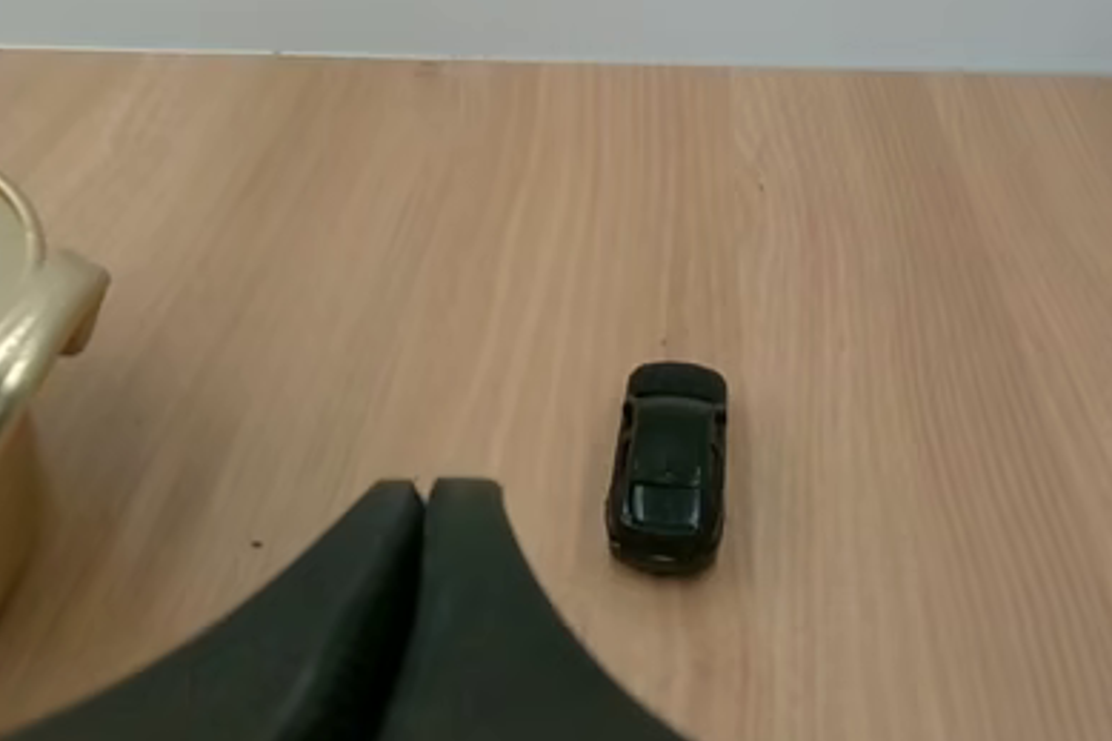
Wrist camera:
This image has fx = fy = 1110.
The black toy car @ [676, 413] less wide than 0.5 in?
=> No.
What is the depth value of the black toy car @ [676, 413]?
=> Roughly 27.8 cm.
